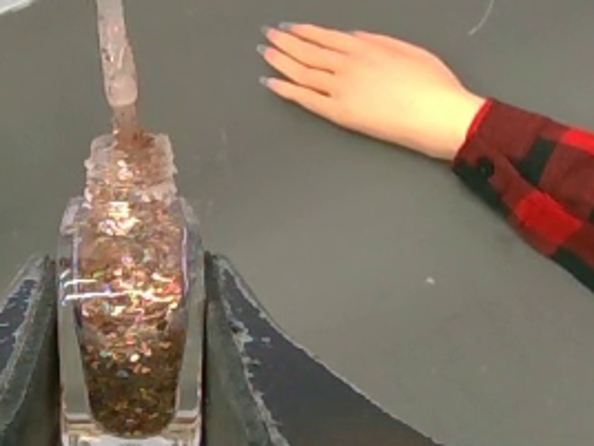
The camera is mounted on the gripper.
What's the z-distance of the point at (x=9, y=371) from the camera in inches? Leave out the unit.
3.6
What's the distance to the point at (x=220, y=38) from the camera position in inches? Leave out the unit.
27.7
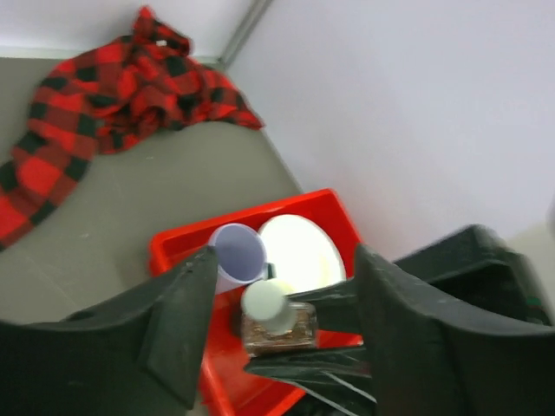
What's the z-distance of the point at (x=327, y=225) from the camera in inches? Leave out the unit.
30.2
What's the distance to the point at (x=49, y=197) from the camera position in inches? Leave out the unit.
17.4
